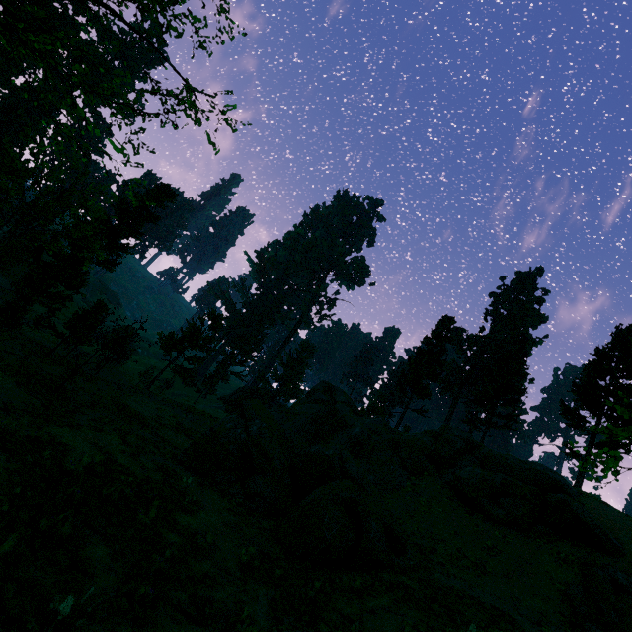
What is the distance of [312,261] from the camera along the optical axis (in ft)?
237

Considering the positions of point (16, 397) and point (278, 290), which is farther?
point (278, 290)

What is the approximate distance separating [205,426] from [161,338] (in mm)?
10300

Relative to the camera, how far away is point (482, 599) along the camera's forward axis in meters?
13.0

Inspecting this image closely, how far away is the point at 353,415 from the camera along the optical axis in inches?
1240

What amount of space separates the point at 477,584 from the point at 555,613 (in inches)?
123

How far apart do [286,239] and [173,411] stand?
54793 millimetres

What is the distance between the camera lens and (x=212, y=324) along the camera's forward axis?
119ft

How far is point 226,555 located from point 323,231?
67.5m

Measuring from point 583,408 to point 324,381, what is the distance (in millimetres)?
24169

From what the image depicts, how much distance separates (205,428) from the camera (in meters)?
32.1

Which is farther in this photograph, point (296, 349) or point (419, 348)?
point (296, 349)

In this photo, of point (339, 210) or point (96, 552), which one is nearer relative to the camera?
point (96, 552)

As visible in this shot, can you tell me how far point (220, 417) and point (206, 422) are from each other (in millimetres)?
5974

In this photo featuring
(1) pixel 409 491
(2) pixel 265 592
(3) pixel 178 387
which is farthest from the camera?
(3) pixel 178 387

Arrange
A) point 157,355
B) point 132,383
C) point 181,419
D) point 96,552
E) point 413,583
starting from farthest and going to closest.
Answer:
point 157,355
point 132,383
point 181,419
point 413,583
point 96,552

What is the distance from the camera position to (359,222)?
7794 centimetres

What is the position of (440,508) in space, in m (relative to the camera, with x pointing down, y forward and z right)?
(12.26, 20.17, 7.97)

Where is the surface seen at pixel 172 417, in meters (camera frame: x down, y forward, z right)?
(8.91, 27.81, -12.65)

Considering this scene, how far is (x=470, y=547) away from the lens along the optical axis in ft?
55.7

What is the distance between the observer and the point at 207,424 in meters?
32.8

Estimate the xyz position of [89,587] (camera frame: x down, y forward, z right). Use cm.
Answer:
(504, 588, -422)

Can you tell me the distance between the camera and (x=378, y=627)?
962 cm
